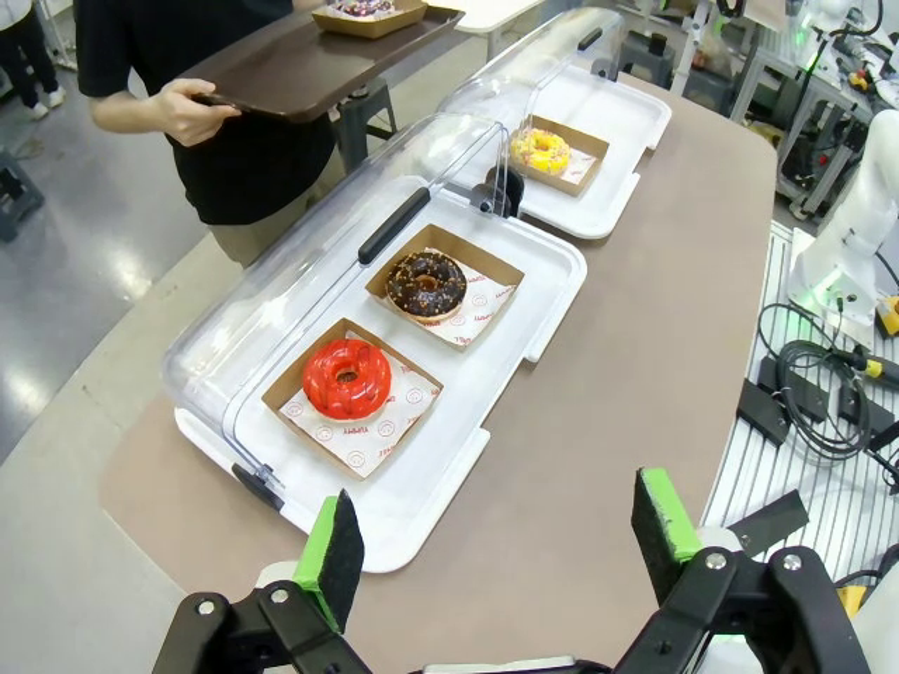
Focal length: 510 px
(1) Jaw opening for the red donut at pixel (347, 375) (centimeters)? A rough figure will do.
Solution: ~9 cm
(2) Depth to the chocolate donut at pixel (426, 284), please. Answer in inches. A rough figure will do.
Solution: ~23 in
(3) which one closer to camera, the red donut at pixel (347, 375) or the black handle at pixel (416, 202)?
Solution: the black handle
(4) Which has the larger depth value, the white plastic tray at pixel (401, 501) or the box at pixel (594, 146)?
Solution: the box
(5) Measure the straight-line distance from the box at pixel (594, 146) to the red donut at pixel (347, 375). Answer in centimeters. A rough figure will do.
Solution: ~54 cm
